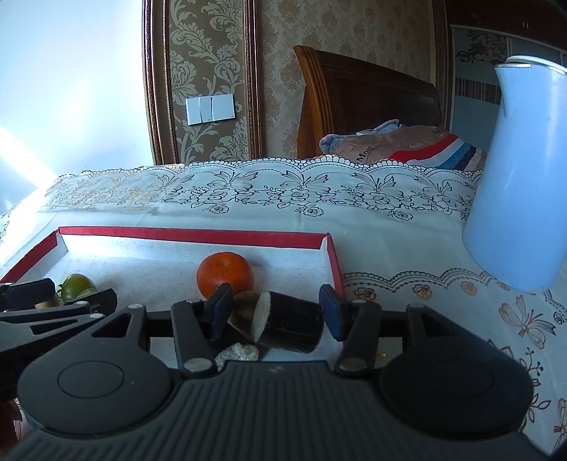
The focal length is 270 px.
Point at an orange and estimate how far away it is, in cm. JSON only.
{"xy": [217, 269], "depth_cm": 18.8}
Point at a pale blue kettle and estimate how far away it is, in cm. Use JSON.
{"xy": [503, 215], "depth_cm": 19.4}
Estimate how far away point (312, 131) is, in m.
1.08
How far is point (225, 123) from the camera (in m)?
0.87
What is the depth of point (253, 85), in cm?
87.5
